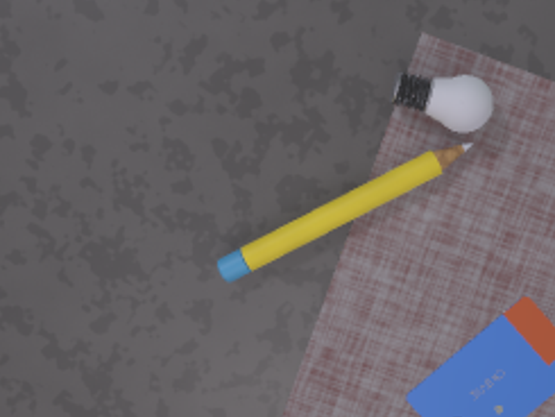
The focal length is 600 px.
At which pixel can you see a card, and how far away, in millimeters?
[499,372], 312 millimeters

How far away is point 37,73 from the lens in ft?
1.00

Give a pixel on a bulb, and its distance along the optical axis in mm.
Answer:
(445, 98), 269 mm

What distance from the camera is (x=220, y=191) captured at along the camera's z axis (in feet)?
1.01

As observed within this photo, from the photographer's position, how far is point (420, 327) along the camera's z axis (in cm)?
31.2

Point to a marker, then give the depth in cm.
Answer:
[338, 211], 29.2 cm

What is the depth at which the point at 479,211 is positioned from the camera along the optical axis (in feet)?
0.98

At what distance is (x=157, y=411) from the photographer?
1.081 feet

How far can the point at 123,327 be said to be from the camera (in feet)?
1.06

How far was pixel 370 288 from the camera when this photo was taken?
0.31m

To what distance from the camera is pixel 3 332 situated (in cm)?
32.7
